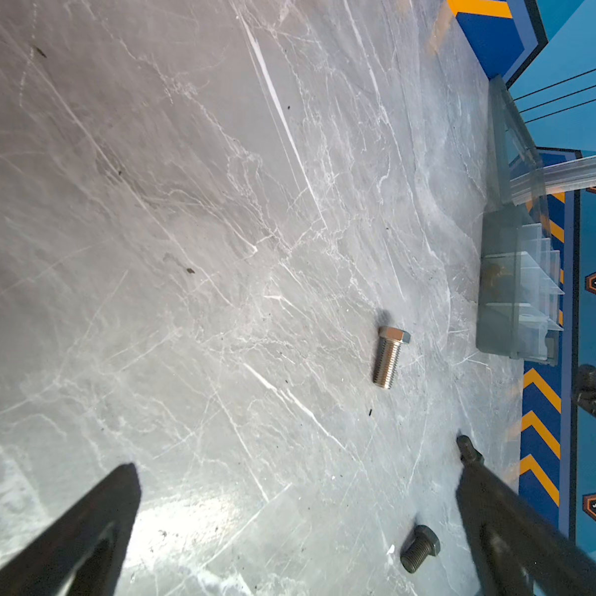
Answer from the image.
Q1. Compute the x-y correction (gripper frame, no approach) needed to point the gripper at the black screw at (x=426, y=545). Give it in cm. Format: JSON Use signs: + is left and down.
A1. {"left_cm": -12.9, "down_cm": 27.3}

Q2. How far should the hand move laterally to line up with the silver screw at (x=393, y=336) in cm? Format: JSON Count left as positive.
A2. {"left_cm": -8.4}

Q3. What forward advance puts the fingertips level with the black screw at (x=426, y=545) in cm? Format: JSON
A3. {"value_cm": 13.0}

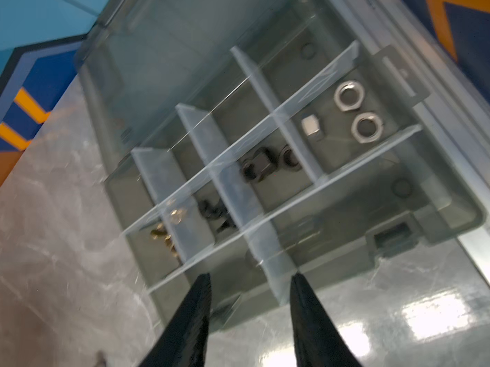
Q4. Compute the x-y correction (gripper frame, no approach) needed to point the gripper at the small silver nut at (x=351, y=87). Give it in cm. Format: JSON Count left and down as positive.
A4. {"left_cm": -9.1, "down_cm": -4.5}

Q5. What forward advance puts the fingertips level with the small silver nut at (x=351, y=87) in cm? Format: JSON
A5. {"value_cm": 14.4}

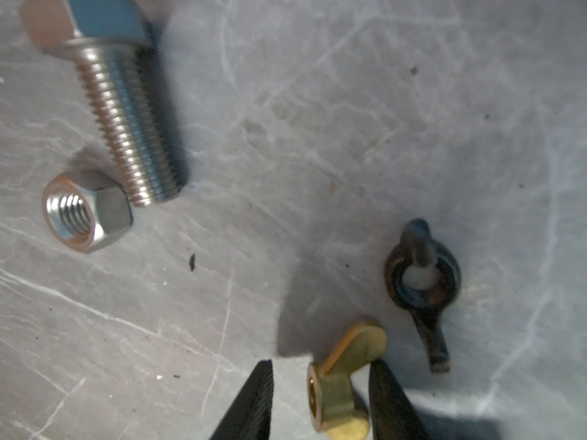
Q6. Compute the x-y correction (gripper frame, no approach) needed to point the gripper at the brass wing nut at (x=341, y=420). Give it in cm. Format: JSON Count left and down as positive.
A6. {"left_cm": -0.8, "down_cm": 1.1}

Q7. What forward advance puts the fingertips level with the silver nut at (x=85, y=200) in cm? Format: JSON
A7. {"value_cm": 2.0}

